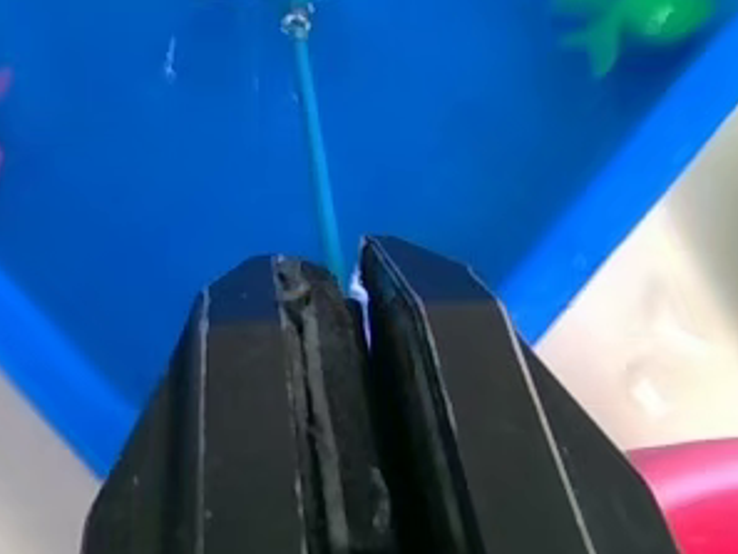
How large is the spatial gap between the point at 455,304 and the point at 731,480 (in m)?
0.084

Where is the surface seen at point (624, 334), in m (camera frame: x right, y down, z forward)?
(0.059, 0.013, 0.234)

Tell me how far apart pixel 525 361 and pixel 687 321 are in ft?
0.591

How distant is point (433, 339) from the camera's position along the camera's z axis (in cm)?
7.0

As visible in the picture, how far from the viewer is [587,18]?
0.245 meters

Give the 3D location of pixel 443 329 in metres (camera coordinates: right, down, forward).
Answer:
(0.005, 0.004, 0.071)

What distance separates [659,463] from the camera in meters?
0.140

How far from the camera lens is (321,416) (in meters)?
0.067

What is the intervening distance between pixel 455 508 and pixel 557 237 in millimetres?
108

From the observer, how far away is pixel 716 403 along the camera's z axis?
0.234 meters

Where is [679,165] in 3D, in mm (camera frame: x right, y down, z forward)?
(53, -19, 172)

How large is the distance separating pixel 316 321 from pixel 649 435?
0.169 m

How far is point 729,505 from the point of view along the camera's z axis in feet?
0.475

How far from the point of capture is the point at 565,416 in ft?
0.221

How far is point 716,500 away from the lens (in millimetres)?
143

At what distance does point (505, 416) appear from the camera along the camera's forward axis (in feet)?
0.217

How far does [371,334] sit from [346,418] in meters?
0.013
